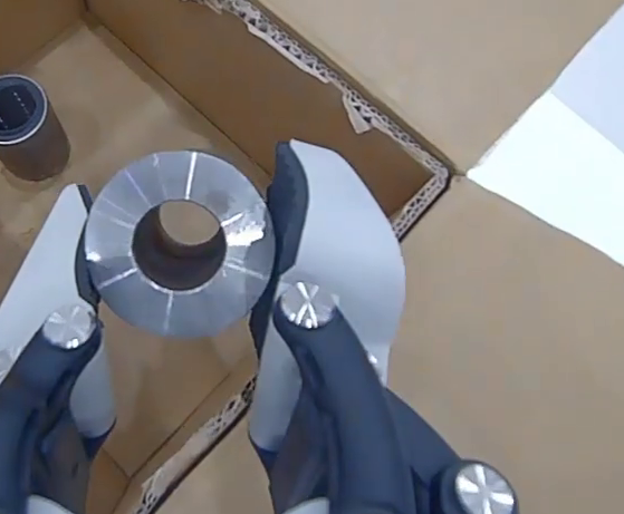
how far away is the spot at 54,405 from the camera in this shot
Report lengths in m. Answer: ~0.078 meters
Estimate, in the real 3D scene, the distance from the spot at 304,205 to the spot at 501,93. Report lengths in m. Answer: ~0.191 meters
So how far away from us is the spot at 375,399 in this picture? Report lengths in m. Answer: ~0.080 meters
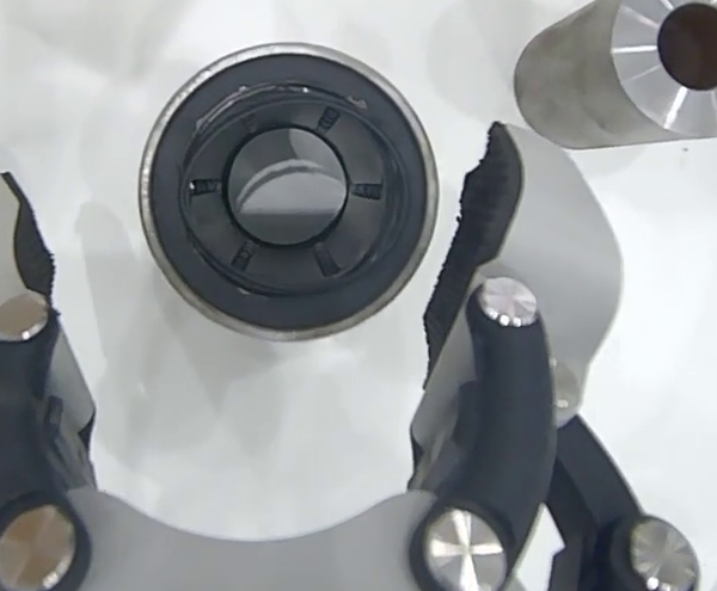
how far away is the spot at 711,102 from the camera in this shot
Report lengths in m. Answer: ~0.117 meters
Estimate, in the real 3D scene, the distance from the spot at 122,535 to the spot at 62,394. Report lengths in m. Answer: ~0.030 meters
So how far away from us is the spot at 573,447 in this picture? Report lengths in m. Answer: ~0.096 meters
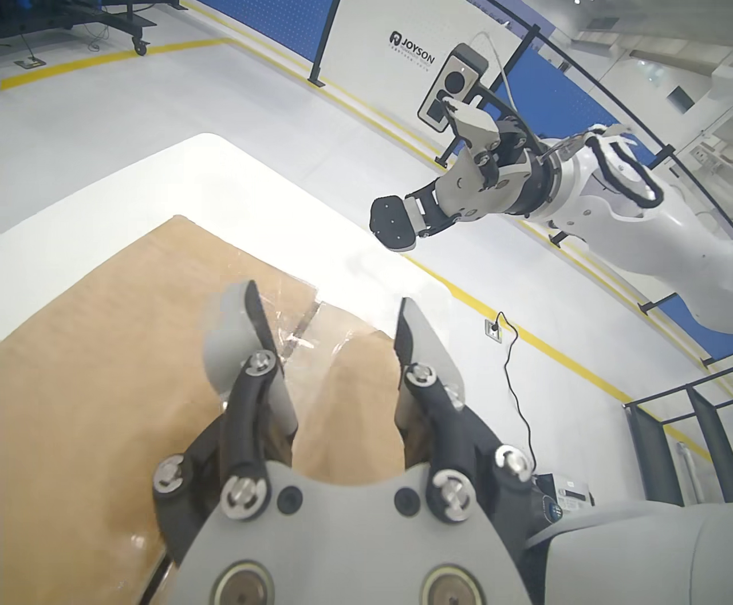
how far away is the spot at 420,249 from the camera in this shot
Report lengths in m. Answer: ~1.740 meters
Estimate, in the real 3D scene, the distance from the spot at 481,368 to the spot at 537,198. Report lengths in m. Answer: ~1.306 meters
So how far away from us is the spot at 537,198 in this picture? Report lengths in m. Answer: ~0.249 meters
